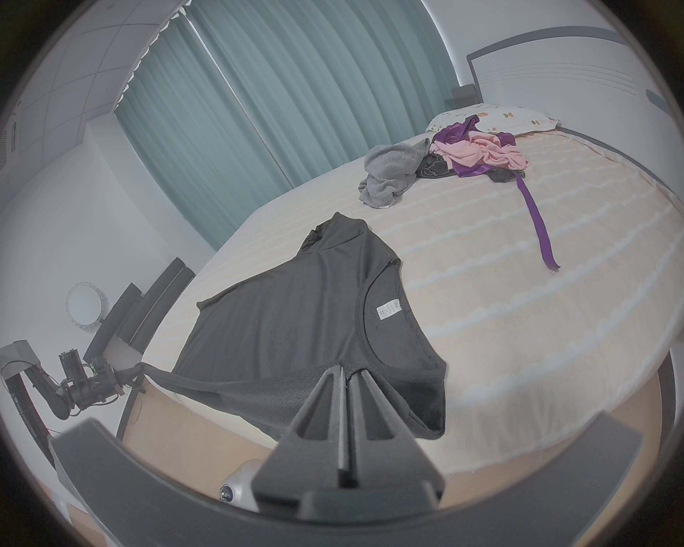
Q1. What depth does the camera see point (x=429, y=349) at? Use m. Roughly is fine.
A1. approx. 0.17 metres

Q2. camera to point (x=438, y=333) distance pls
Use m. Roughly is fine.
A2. approx. 0.19 metres

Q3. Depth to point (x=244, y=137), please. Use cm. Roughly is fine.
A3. approx. 135 centimetres

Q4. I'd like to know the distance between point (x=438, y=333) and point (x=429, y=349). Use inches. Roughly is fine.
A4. approx. 1 inch

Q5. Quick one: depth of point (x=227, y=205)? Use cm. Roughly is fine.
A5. approx. 188 centimetres

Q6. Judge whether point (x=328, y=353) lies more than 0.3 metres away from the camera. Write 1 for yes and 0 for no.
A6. 0

